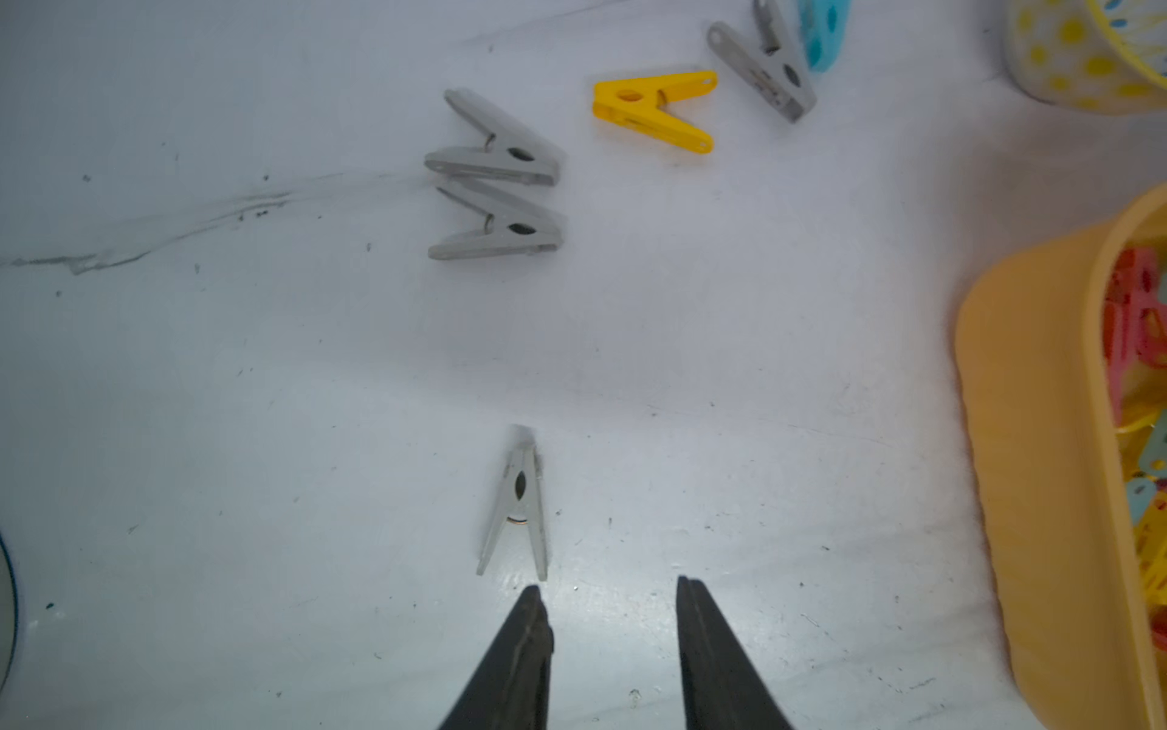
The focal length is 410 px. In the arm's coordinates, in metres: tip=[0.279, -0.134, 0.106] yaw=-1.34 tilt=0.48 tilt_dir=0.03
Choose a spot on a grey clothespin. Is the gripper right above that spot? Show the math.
Grey clothespin: pixel (521, 500)
Going straight down, the gripper lands at: (579, 483)
Offset right in the picture ≈ -0.026 m
Offset up in the picture ≈ -0.006 m
Picture right, in the arm's axes = (cos(yaw), sin(yaw)) = (cos(-1.34), sin(-1.34)) = (0.229, -0.973)
Picture up, in the arm's axes = (-sin(yaw), cos(yaw)) = (0.973, 0.229)
Move = offset right × picture right + offset up × picture up = -0.026 × (0.229, -0.973) + (-0.006) × (0.973, 0.229) = (-0.012, 0.024) m
Target = tip + move = (0.279, -0.134) + (-0.012, 0.024) = (0.267, -0.110) m
Distance to move = √((-0.012)² + 0.024²) = 0.027 m
Lined up (within 0.02 m)? 0.027 ≥ 0.02, so no
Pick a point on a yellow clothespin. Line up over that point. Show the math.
Yellow clothespin: pixel (657, 109)
Going straight down, the gripper lands at: (579, 483)
Offset right in the picture ≈ 0.033 m
Offset up in the picture ≈ 0.154 m
Picture right, in the arm's axes = (cos(yaw), sin(yaw)) = (cos(-1.34), sin(-1.34)) = (0.229, -0.973)
Picture up, in the arm's axes = (-sin(yaw), cos(yaw)) = (0.973, 0.229)
Move = offset right × picture right + offset up × picture up = 0.033 × (0.229, -0.973) + 0.154 × (0.973, 0.229) = (0.157, 0.003) m
Target = tip + move = (0.279, -0.134) + (0.157, 0.003) = (0.436, -0.131) m
Distance to move = √(0.157² + 0.003²) = 0.157 m
Already lined up (within 0.02 m)? 0.157 ≥ 0.02, so no
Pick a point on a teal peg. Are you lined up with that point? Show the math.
Teal peg: pixel (821, 31)
Going straight down, the gripper lands at: (579, 483)
Offset right in the picture ≈ 0.109 m
Offset up in the picture ≈ 0.191 m
Picture right, in the arm's axes = (cos(yaw), sin(yaw)) = (cos(-1.34), sin(-1.34)) = (0.229, -0.973)
Picture up, in the arm's axes = (-sin(yaw), cos(yaw)) = (0.973, 0.229)
Move = offset right × picture right + offset up × picture up = 0.109 × (0.229, -0.973) + 0.191 × (0.973, 0.229) = (0.211, -0.062) m
Target = tip + move = (0.279, -0.134) + (0.211, -0.062) = (0.490, -0.196) m
Distance to move = √(0.211² + (-0.062)²) = 0.220 m
Lined up (within 0.02 m)? 0.220 ≥ 0.02, so no
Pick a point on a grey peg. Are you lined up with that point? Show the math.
Grey peg: pixel (764, 63)
Going straight down, the gripper lands at: (579, 483)
Offset right in the picture ≈ 0.082 m
Offset up in the picture ≈ 0.177 m
Picture right, in the arm's axes = (cos(yaw), sin(yaw)) = (cos(-1.34), sin(-1.34)) = (0.229, -0.973)
Picture up, in the arm's axes = (-sin(yaw), cos(yaw)) = (0.973, 0.229)
Move = offset right × picture right + offset up × picture up = 0.082 × (0.229, -0.973) + 0.177 × (0.973, 0.229) = (0.191, -0.039) m
Target = tip + move = (0.279, -0.134) + (0.191, -0.039) = (0.470, -0.173) m
Distance to move = √(0.191² + (-0.039)²) = 0.195 m
Lined up (within 0.02 m)? 0.195 ≥ 0.02, so no
